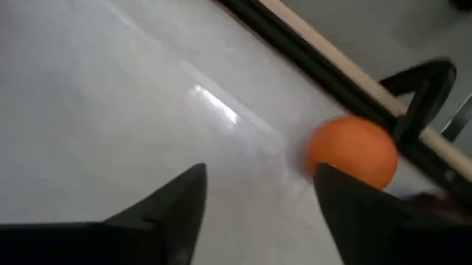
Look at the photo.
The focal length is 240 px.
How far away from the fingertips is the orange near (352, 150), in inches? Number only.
5.2
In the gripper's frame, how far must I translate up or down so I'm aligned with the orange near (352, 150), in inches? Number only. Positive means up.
-1.2
